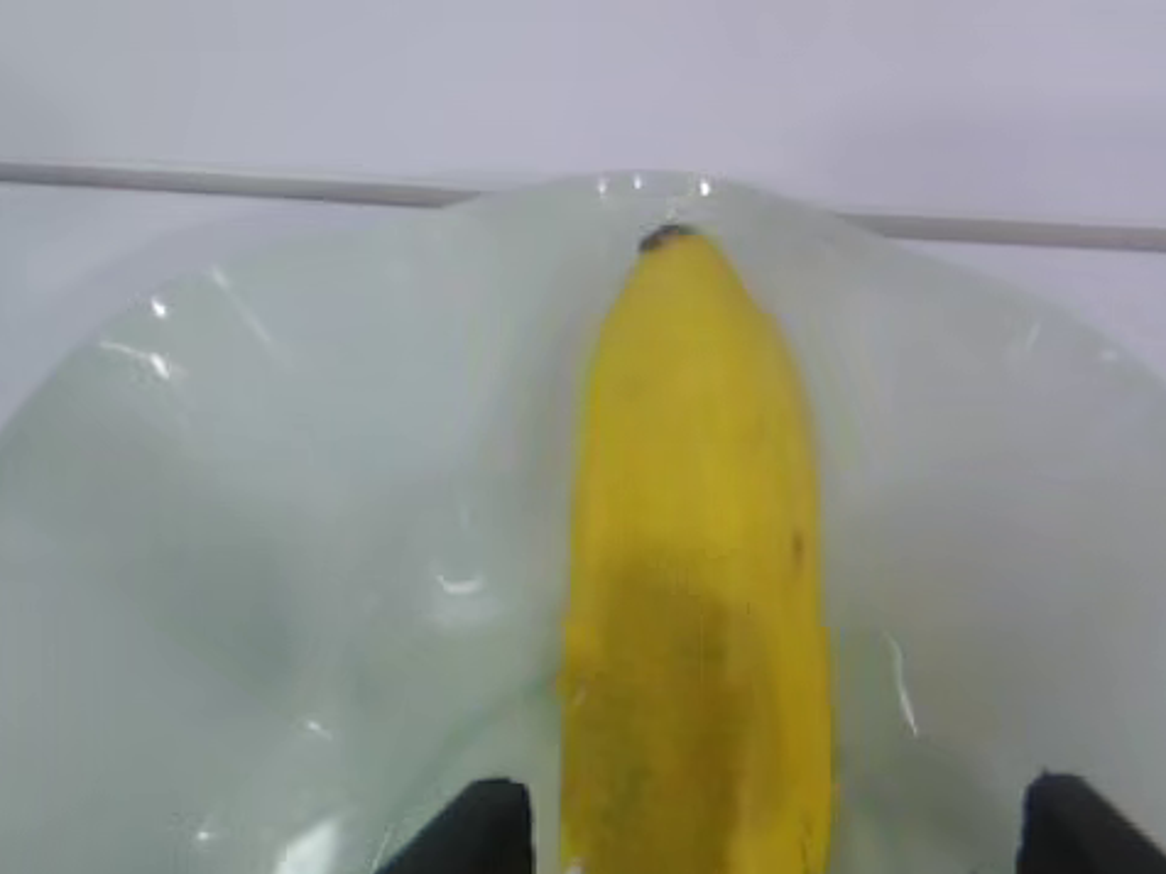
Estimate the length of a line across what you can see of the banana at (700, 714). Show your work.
Real span ≈ 4.0 cm
Edges: (558, 698), (833, 729)
Apparent span = √((833 − 558)² + (729 − 698)²) = 277 px
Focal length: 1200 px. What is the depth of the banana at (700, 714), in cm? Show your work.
Depth = focal length × real span ÷ apparent span = 1200 × 4.0 ÷ 277 = 17.3 cm
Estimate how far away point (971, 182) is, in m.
0.248
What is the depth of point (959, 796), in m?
0.209
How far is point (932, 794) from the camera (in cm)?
20.9
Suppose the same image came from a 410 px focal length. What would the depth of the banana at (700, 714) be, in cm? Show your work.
Depth = focal length × real span ÷ apparent span = 410 × 4.0 ÷ 277 = 5.9 cm
